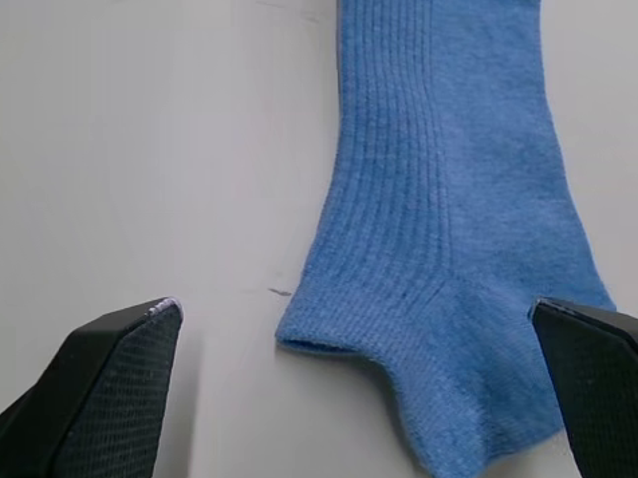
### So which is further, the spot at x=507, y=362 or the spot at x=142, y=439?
the spot at x=507, y=362

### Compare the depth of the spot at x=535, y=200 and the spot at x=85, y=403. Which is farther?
the spot at x=535, y=200

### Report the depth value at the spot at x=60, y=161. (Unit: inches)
~5.5 inches

